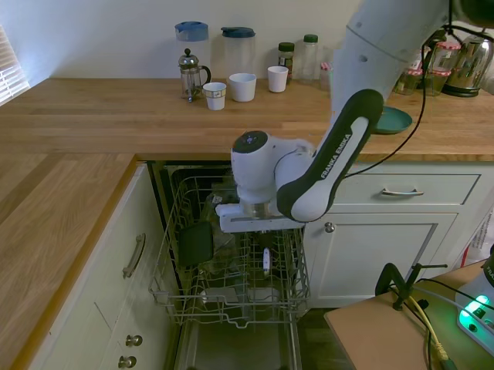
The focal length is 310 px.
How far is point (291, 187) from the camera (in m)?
0.518
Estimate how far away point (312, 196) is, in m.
0.512
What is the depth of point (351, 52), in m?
0.447
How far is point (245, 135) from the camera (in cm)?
59.0
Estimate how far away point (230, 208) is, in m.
0.693
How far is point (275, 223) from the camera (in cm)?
70.6
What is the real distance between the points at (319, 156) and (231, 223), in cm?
30.4
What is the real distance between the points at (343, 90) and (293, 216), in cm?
22.5
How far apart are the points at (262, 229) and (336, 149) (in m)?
0.313
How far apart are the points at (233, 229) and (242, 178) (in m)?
0.183
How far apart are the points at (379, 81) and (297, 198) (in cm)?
21.6
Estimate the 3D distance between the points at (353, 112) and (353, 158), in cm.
7.6
